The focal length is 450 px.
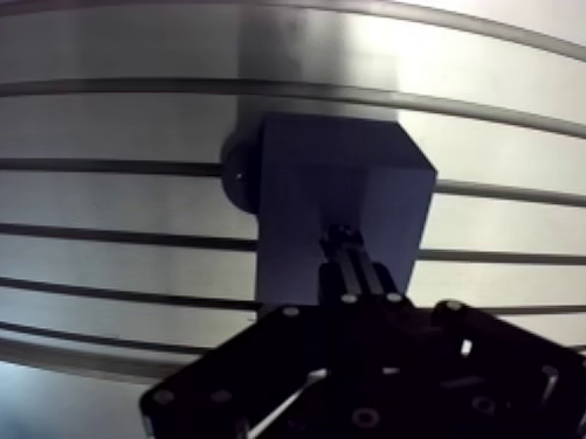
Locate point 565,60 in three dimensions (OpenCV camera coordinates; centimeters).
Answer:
(16.6, -9.6, 22.3)

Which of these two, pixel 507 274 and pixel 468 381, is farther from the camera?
pixel 507 274

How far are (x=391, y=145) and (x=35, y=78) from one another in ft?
0.657

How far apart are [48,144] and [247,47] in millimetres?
133

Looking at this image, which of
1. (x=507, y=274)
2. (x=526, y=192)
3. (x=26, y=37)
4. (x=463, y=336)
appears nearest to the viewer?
(x=463, y=336)

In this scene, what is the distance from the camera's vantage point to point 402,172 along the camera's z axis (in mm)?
183

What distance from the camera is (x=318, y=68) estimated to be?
8.94 inches

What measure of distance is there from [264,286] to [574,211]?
9.02 inches

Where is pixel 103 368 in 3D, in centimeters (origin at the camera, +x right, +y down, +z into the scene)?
(-15.4, 12.3, 33.0)

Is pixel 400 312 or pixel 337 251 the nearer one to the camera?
pixel 400 312

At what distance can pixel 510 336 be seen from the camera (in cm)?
11.6

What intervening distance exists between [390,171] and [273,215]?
2.06 inches

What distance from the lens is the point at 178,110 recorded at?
0.236 meters

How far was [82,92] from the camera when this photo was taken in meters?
0.227

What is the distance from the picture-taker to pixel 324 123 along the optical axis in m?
0.226

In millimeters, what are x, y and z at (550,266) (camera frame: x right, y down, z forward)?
(196, 35, 300)

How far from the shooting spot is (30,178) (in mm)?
252

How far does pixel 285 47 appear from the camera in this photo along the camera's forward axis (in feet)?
0.725

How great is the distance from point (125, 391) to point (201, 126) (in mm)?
232

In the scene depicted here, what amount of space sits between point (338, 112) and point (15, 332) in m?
0.314

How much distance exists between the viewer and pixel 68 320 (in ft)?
1.020

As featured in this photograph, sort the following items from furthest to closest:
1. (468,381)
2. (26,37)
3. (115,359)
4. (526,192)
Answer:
(115,359) > (526,192) > (26,37) > (468,381)

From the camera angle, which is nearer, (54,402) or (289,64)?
(289,64)
